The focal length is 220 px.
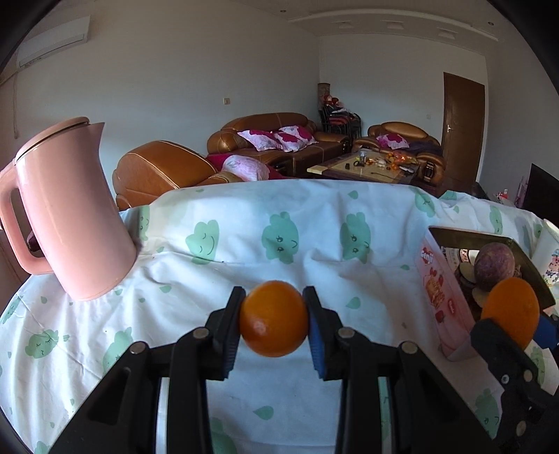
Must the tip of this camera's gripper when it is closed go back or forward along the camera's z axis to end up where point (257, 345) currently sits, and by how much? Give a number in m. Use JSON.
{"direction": "back", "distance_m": 0.042}

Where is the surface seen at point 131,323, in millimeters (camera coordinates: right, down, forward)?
(-140, 84, 165)

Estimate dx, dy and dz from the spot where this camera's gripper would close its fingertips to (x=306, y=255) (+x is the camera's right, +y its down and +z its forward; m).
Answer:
(0.039, -0.016, 0.111)

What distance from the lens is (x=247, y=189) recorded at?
0.274 metres

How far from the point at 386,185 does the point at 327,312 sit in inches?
9.08

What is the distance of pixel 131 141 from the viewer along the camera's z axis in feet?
5.358

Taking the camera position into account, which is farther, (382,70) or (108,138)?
(382,70)

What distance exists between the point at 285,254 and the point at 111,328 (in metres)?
0.214

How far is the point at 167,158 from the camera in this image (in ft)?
3.240

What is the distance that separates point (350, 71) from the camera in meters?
3.081

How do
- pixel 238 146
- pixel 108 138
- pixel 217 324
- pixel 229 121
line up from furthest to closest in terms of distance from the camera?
pixel 229 121 > pixel 238 146 > pixel 108 138 > pixel 217 324

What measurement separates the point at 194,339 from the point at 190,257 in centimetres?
19.0

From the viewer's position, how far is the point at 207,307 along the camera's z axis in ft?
0.631

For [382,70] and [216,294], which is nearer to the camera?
[216,294]

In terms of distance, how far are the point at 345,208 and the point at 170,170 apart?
97.6 centimetres

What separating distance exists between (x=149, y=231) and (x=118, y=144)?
204.2 cm

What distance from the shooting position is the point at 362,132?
12.033 feet

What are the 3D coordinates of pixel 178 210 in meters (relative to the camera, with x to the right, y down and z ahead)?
(-0.127, -0.038, 0.267)

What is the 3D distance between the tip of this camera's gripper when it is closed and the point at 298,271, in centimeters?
9.7

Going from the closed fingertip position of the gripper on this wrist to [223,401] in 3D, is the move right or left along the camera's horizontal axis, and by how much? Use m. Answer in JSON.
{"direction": "left", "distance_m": 0.035}

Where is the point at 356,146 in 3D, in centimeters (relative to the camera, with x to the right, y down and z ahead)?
(134.7, -149.9, 305.0)

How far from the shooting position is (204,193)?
0.282m

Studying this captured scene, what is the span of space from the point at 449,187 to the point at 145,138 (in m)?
4.360

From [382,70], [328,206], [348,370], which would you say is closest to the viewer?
[348,370]

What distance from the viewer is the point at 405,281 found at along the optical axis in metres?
0.203

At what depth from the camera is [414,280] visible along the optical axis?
201 millimetres

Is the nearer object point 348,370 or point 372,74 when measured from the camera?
point 348,370
